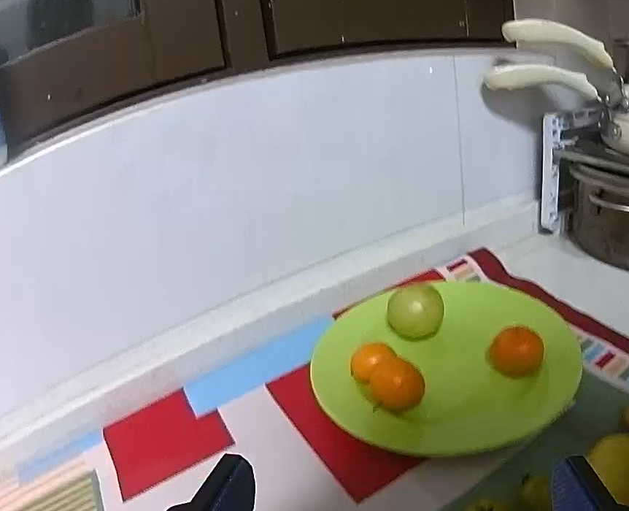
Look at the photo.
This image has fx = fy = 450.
Of the surface at (143, 118) and the surface at (195, 81), the one with the larger depth is the surface at (195, 81).
Of the two, the surface at (423, 66) and the surface at (508, 500), the farther is the surface at (423, 66).
The depth of the surface at (51, 117) is 14 inches.
The surface at (508, 500) and the surface at (143, 118) are 15 inches apart.
Measured from the camera, the surface at (67, 77) is 13 inches away.
